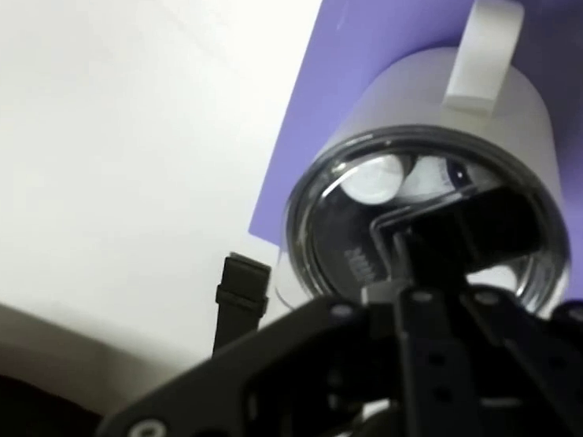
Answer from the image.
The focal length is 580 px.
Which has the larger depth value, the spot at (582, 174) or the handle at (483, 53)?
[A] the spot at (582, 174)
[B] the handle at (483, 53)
[A] the spot at (582, 174)
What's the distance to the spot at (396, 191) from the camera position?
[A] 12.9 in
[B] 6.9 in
[B] 6.9 in
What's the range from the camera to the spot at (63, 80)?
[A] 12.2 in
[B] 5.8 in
[A] 12.2 in
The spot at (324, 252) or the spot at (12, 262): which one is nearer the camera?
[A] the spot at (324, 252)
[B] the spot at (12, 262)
[A] the spot at (324, 252)
